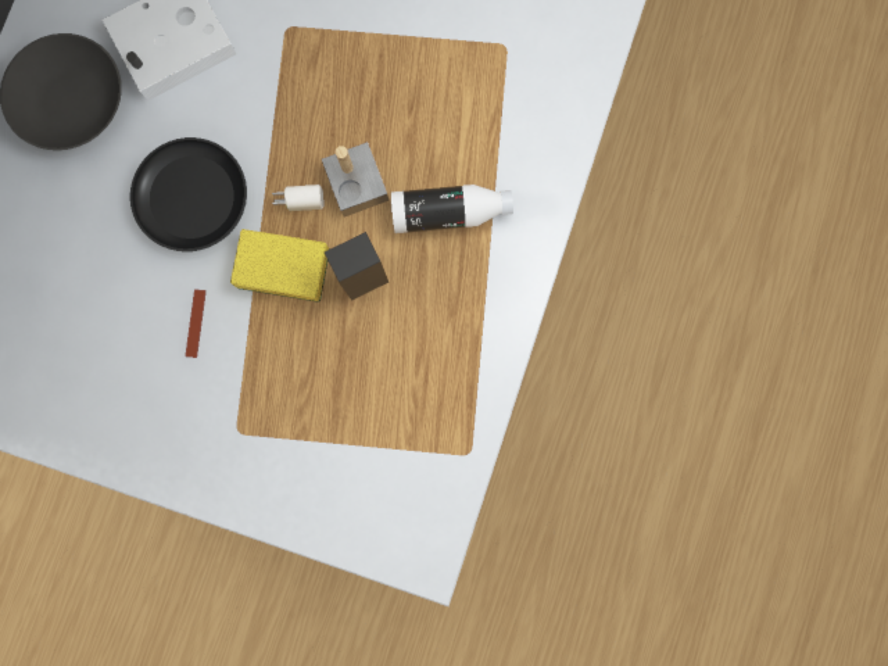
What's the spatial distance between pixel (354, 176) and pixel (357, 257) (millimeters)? 155 millimeters
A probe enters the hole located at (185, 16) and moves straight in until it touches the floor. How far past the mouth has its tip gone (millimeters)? 12 millimeters
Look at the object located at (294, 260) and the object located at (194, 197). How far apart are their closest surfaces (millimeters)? 14 millimeters
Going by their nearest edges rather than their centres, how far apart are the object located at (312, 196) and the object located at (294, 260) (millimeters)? 36 millimeters
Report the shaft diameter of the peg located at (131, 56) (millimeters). 13 millimeters
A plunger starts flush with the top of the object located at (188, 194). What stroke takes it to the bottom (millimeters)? 14 millimeters
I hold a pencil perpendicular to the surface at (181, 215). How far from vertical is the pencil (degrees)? 0°
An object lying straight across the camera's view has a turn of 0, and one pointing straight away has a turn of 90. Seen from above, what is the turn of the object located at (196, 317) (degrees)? 84°
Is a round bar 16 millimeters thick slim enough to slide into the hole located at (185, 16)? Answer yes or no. yes
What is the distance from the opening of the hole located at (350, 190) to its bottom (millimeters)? 10 millimeters
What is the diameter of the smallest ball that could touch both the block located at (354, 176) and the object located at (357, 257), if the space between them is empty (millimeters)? 61 millimeters
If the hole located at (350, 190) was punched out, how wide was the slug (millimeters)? 28 millimeters
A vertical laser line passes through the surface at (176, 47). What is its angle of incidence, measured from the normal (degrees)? 0°
